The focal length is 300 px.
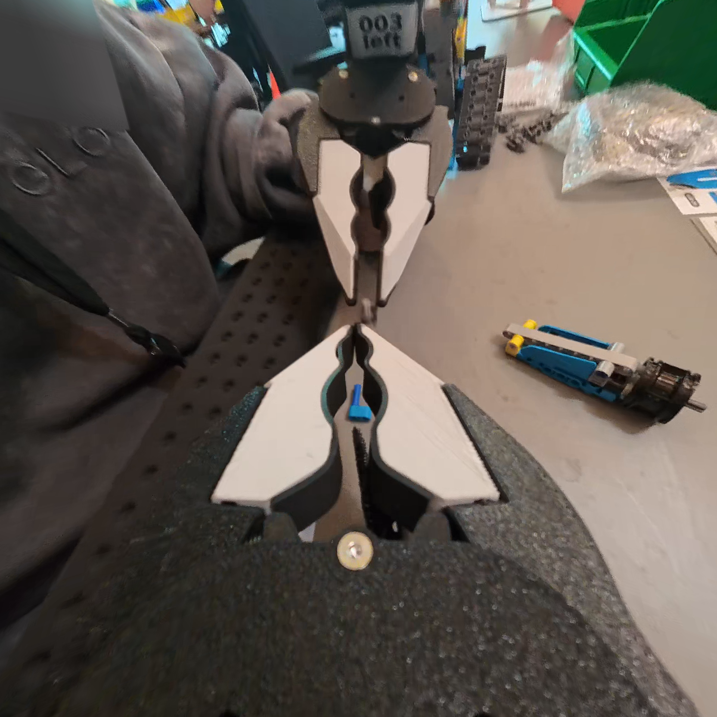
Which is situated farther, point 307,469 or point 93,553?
point 93,553

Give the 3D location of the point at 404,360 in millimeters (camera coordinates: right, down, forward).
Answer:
(16, 1, 107)

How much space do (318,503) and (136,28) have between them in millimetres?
422

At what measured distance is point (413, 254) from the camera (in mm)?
291

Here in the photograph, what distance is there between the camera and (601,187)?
0.29 metres

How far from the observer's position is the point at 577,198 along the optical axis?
29.1cm

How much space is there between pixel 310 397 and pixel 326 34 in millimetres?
1558

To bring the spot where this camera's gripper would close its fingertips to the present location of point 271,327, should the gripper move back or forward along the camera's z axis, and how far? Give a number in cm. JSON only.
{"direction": "forward", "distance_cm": 8.7}

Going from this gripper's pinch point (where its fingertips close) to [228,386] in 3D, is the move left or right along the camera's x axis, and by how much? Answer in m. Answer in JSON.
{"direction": "left", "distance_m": 0.091}

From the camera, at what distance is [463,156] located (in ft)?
1.15

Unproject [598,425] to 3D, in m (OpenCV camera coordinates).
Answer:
(0.137, 0.038, 0.172)

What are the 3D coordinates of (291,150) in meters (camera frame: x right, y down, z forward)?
(-0.060, -0.184, 0.266)

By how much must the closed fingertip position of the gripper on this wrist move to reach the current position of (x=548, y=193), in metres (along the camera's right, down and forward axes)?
(0.193, -0.151, 0.152)

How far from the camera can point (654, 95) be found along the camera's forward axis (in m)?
0.28

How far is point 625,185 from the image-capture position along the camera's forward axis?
28.9 centimetres

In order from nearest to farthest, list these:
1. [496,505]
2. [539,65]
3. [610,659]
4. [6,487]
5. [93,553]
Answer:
[610,659]
[496,505]
[93,553]
[6,487]
[539,65]

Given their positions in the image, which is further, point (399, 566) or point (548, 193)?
point (548, 193)

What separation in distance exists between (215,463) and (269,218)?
0.32m

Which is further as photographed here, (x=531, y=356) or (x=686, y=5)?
(x=686, y=5)

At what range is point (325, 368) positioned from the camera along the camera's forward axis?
10.2 cm

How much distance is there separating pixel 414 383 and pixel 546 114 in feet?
1.61

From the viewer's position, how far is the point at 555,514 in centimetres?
6.1

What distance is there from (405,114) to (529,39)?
0.70 metres

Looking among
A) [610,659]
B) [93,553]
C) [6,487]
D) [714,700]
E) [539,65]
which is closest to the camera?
[610,659]

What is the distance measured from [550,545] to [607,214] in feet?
1.08

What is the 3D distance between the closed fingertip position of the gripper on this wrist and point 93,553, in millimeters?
188

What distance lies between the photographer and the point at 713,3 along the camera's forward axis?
255 millimetres
